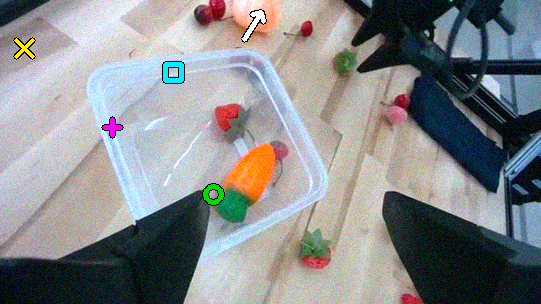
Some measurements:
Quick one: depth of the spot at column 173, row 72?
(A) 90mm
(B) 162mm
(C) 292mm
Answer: (C)
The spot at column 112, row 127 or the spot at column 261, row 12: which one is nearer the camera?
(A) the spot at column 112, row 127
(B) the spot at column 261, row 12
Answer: (A)
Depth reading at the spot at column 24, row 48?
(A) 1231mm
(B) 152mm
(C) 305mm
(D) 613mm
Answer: (C)
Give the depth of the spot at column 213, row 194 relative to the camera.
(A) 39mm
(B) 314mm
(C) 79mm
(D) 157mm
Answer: (B)
